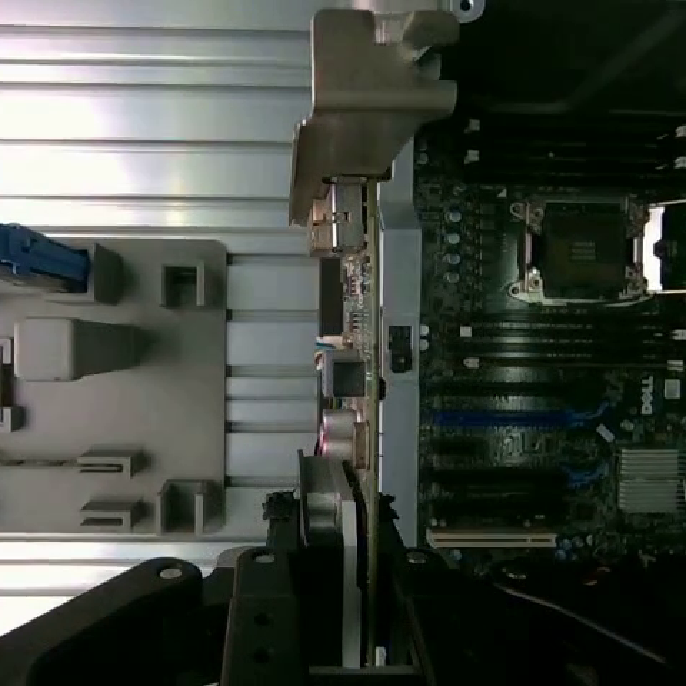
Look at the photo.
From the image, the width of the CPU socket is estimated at 0.084 m.
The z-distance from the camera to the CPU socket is 0.386 m.
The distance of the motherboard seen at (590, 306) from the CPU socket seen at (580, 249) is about 0.040 m.
